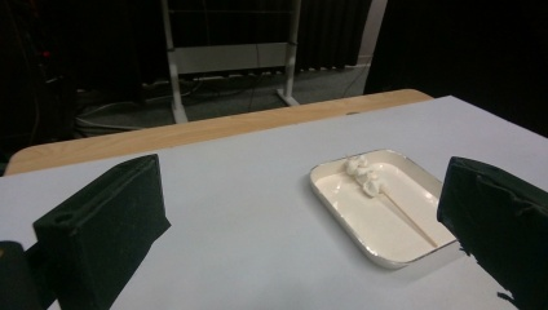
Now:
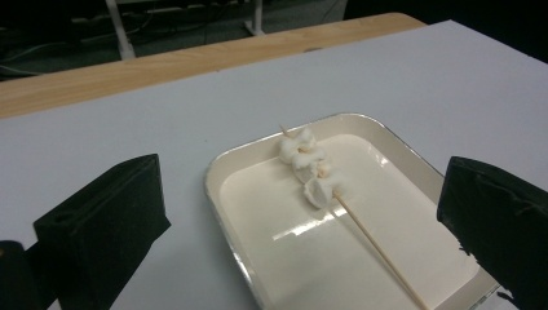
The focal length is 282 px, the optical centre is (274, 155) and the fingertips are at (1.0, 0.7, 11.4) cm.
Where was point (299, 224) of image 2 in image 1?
[361, 203]
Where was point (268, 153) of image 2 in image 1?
[338, 169]
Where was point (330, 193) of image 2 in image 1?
[378, 188]
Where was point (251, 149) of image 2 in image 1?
[330, 165]
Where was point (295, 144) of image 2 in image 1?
[356, 162]
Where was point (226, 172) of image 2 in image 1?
[317, 177]
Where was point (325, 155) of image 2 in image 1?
[373, 170]
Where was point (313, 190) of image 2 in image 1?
[368, 186]
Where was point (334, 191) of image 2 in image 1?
[380, 188]
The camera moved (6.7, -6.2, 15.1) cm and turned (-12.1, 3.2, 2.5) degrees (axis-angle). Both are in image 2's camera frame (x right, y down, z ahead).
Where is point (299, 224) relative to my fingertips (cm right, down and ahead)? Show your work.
Match in image 1: (361, 203)
Lens distortion: small
With the camera's turn undone = (361, 203) rotated by (12.1, -3.2, -2.5) degrees = (344, 139)
Shift in y = 139 - 224 = -85 px
Pixels from centre = 139 - 155 = -16 px
Depth = (focal length * move down - pixels from centre * move ahead) / shift = (282 * (-6.2) - (-16) * 15.1) / (-85) = (-1748.4 - (-241.6)) / (-85) = -1506.8 / (-85) = 17.7 cm
Right of the camera = (x - centre x) * depth / focal length = (299 - 274) * 17.7 / 282 = 1.6 cm
Down from the camera = (y - centre y) * depth / focal length = (224 - 155) * 17.7 / 282 = 4.3 cm
From the fingertips = (right, down, depth) - fingertips = (1.6, 4.3, 17.7) - (1.0, 0.7, 11.4) = (0.6, 3.6, 6.3) cm
Would closing now pinch that exact spot? no
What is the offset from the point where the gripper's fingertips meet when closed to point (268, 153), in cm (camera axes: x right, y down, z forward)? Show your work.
Match in image 1: (338, 169)
Lens distortion: small
With the camera's turn undone = (338, 169) rotated by (12.1, -3.2, -2.5) degrees = (322, 107)
Shift in x = 322 - 268 = 54 px
Pixels from centre = 322 - 274 = 48 px
Depth = (focal length * move right - pixels from centre * move ahead) / shift = (282 * 6.7 - 48 * 15.1) / 54 = (1889.4 - 724.8) / 54 = 1164.6 / 54 = 21.6 cm
Right of the camera = (x - centre x) * depth / focal length = (268 - 274) * 21.6 / 282 = -0.5 cm
Down from the camera = (y - centre y) * depth / focal length = (153 - 155) * 21.6 / 282 = -0.2 cm
From the fingertips = (right, down, depth) - fingertips = (-0.5, -0.2, 21.6) - (1.0, 0.7, 11.4) = (-1.5, -0.9, 10.2) cm
Would closing now pinch that exact spot? no
